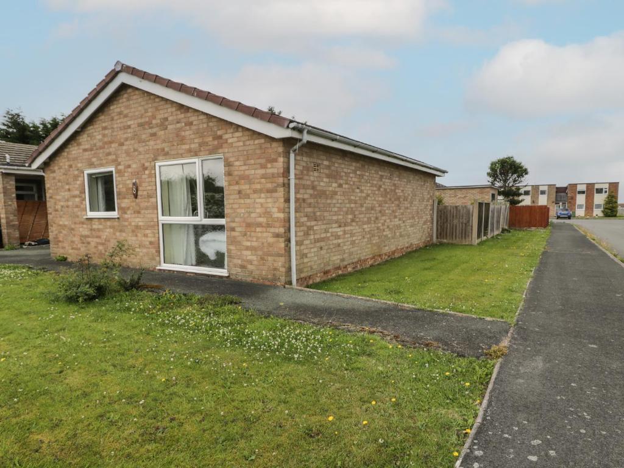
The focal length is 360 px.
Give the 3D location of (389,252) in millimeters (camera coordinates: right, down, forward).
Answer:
(2485, 599, 11547)

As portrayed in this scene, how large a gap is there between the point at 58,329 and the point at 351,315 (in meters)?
4.07

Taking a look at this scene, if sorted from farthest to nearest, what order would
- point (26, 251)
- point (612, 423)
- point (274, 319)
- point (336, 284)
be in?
1. point (26, 251)
2. point (336, 284)
3. point (274, 319)
4. point (612, 423)

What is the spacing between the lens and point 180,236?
849cm

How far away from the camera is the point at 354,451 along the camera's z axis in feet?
7.98

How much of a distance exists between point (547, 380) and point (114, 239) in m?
9.85

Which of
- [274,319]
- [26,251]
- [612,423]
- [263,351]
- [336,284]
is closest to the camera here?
[612,423]

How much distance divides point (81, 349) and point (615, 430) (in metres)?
5.17

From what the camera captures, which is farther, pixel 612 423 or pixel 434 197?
pixel 434 197

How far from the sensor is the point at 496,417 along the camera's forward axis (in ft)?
9.17

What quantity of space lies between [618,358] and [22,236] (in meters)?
19.1

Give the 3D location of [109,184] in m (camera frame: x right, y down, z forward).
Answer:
(-5.47, -1.32, 9.67)

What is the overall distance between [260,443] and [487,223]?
18411 millimetres

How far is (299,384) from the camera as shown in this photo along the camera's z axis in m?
3.33

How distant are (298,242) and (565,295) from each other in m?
5.08

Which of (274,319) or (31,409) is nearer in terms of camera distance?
(31,409)

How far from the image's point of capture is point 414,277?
848cm

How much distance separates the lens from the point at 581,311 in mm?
5598

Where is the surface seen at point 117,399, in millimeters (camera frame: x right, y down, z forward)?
(-1707, 1455, 3150)

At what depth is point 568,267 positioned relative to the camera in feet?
31.7

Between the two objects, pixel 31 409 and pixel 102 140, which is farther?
pixel 102 140

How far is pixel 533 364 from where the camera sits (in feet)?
12.1

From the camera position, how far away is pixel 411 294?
6.70m
